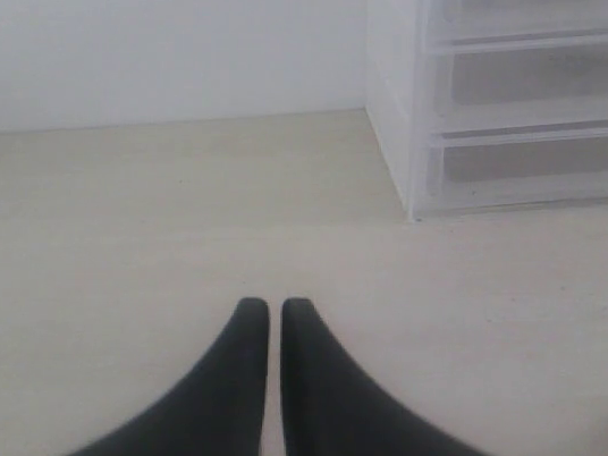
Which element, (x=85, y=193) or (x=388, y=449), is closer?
(x=388, y=449)

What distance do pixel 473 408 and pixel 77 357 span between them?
10.09 inches

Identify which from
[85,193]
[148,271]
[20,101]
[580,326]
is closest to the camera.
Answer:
[580,326]

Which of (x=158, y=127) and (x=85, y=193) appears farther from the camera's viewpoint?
(x=158, y=127)

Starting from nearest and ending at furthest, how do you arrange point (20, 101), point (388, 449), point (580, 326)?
point (388, 449), point (580, 326), point (20, 101)

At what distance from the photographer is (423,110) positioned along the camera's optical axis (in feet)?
1.441

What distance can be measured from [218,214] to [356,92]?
0.876 feet

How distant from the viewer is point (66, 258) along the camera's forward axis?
1.554 feet

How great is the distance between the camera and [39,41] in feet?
2.053

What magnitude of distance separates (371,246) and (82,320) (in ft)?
0.762

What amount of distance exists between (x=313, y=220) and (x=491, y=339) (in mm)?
187

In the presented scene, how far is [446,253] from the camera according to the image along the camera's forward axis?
454 millimetres

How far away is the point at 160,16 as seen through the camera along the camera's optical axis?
0.615 meters

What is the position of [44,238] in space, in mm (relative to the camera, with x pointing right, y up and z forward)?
(-234, -10, 500)

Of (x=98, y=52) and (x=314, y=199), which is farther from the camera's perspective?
(x=98, y=52)

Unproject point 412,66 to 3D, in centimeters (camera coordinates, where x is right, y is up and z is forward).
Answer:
(8.3, 12.4, 42.8)

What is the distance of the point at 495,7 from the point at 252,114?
0.356m

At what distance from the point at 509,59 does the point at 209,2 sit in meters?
0.345

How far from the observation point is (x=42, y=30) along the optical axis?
0.618 metres

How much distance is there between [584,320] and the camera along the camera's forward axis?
0.387 m

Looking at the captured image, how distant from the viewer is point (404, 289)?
16.54 inches

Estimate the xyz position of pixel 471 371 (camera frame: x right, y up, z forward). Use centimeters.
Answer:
(10.3, -8.9, 35.6)

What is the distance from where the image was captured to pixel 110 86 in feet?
2.174
